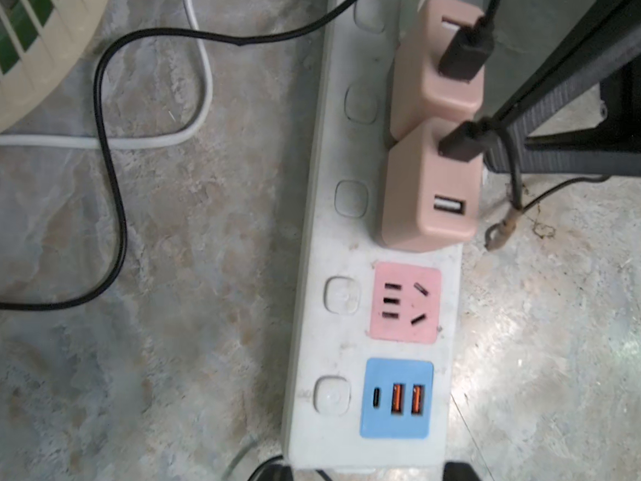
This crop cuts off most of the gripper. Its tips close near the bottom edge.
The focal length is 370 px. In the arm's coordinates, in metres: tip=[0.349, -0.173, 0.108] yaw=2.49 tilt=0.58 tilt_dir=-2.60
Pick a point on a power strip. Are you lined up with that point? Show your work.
Power strip: at (375, 315)
Spot straight below the gripper: (333, 403)
Gap right in the picture ≈ 0.021 m
Gap up in the picture ≈ 0.036 m
Picture right, in the arm's axes = (cos(yaw), sin(yaw)) = (cos(2.49), sin(2.49)) = (-0.795, 0.606)
Picture up, in the arm's axes = (-sin(yaw), cos(yaw)) = (-0.606, -0.795)
Move = gap right × picture right + gap up × picture up = 0.021 × (-0.795, 0.606) + 0.036 × (-0.606, -0.795) = (-0.039, -0.016) m
Target = tip + move = (0.349, -0.173) + (-0.039, -0.016) = (0.310, -0.189) m
Distance to move = √((-0.039)² + (-0.016)²) = 0.042 m
Lined up (within 0.02 m)? 0.042 ≥ 0.02, so no
